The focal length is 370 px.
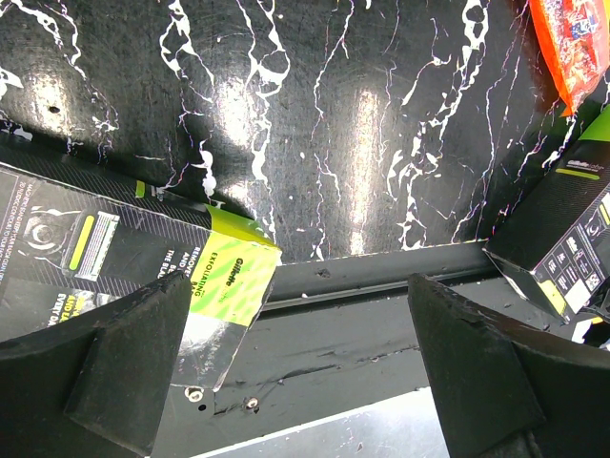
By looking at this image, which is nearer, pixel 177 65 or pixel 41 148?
pixel 41 148

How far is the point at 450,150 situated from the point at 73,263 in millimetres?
270

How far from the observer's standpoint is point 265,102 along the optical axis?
0.23 metres

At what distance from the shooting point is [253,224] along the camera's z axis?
24.5 centimetres

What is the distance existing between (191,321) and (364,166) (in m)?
0.16

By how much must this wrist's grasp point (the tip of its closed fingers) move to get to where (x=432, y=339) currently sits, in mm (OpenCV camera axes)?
(44, 16, -26)

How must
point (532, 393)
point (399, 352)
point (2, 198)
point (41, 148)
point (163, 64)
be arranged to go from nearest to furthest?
point (532, 393)
point (2, 198)
point (41, 148)
point (163, 64)
point (399, 352)

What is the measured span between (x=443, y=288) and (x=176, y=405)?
0.24 meters

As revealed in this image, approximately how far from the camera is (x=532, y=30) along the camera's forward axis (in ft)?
0.94

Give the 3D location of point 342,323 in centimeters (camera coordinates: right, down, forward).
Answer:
(3.1, 7.8, 31.8)

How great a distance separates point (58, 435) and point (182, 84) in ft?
0.62

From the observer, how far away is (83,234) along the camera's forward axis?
16.9 cm

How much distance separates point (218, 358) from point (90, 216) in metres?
0.11

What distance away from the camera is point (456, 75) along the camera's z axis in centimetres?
27.6

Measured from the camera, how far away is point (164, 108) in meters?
0.21

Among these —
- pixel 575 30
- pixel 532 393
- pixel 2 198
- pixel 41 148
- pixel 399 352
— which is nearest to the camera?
pixel 532 393

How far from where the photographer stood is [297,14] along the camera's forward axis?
22.0cm

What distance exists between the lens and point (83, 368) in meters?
0.08

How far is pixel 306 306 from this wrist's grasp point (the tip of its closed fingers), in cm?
15.9

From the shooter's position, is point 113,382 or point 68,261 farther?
point 68,261

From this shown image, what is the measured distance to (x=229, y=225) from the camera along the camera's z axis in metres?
0.20

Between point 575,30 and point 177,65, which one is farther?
point 575,30

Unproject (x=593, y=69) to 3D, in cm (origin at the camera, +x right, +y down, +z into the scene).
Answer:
(23.0, -13.1, 29.4)

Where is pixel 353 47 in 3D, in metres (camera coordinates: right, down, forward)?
(0.030, -0.120, 0.239)

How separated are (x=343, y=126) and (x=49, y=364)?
0.741 ft

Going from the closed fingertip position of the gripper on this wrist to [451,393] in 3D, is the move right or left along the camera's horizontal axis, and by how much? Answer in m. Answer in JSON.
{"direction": "right", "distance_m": 0.044}

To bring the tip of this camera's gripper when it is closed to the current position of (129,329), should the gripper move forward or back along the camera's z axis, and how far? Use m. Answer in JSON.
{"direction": "back", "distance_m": 0.054}
